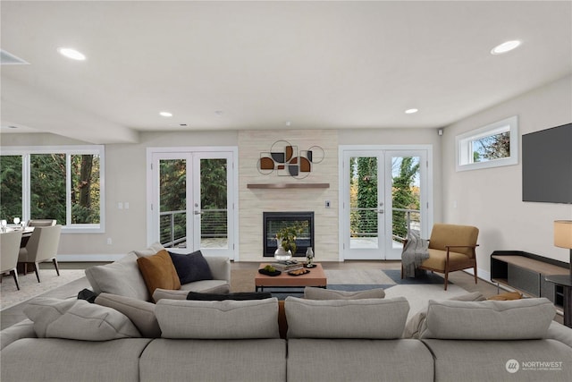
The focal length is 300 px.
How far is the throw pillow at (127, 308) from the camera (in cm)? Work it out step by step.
Edges: (99, 294), (160, 336)
Actual span ≈ 36.1 cm
Apparent span = sqrt((160 - 99)^2 + (336 - 294)^2) = 74 px
Depth = focal length * actual span / apparent span = 300 * 36.1 / 74 = 146.4 cm
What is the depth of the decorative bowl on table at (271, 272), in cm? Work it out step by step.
Edges: (258, 271), (281, 273)
Actual span ≈ 25.4 cm
Apparent span = sqrt((281 - 258)^2 + (273 - 271)^2) = 23 px
Depth = focal length * actual span / apparent span = 300 * 25.4 / 23 = 331.3 cm
